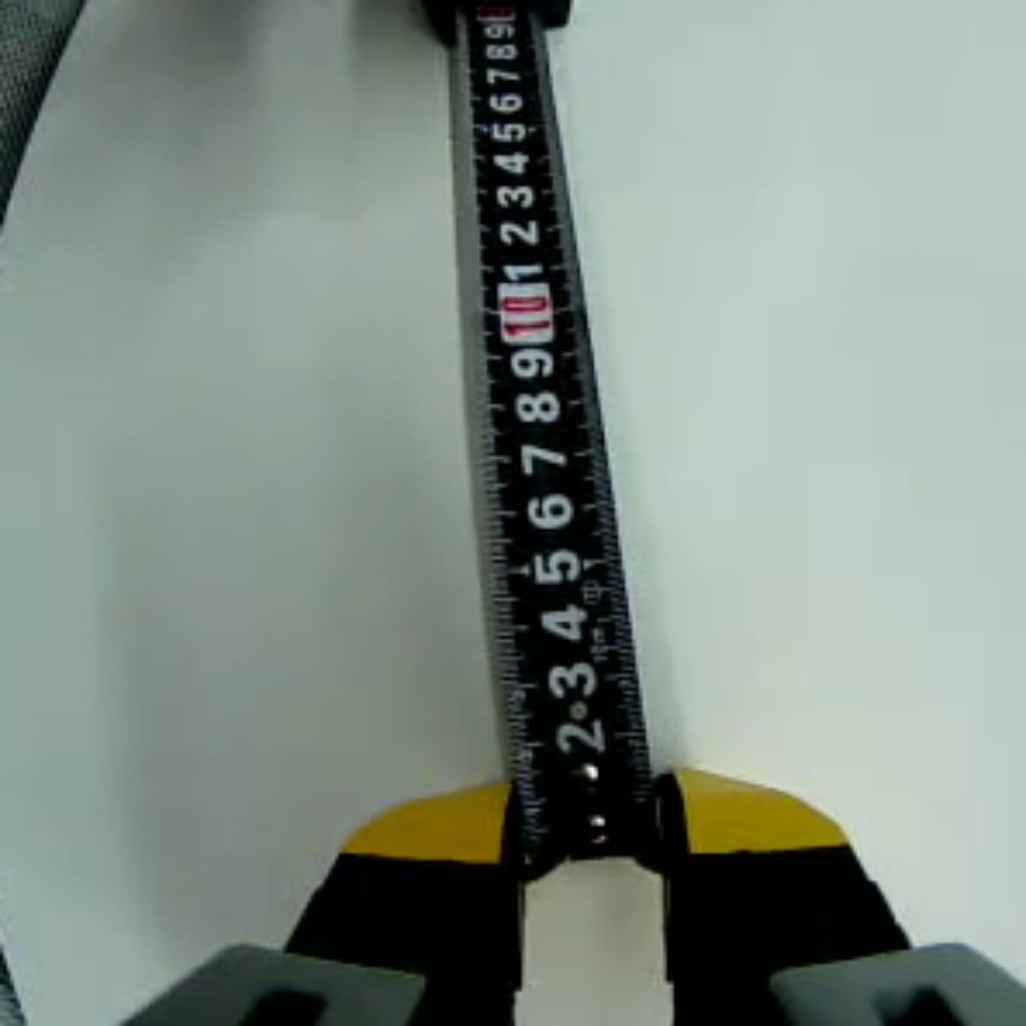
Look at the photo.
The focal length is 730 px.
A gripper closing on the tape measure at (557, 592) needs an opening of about 2 cm.
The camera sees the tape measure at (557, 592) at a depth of 12 cm.
